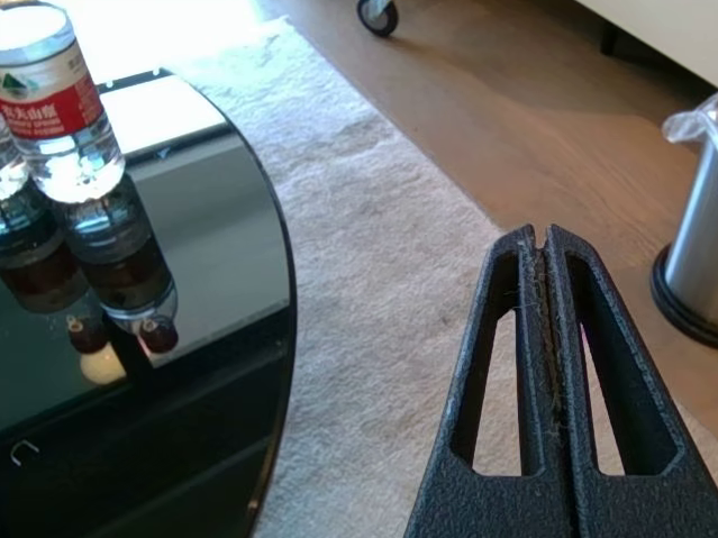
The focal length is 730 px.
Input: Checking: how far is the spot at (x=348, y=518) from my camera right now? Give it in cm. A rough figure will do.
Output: 85 cm
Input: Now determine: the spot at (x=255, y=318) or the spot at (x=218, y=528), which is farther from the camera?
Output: The spot at (x=255, y=318)
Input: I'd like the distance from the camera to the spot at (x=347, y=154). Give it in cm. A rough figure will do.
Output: 134 cm
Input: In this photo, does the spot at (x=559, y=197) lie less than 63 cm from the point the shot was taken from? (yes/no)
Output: No
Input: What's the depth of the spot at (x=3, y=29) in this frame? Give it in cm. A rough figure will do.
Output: 51 cm
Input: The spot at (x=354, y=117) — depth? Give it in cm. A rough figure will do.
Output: 142 cm
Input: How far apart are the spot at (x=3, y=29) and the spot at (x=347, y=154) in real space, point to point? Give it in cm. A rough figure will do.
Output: 86 cm
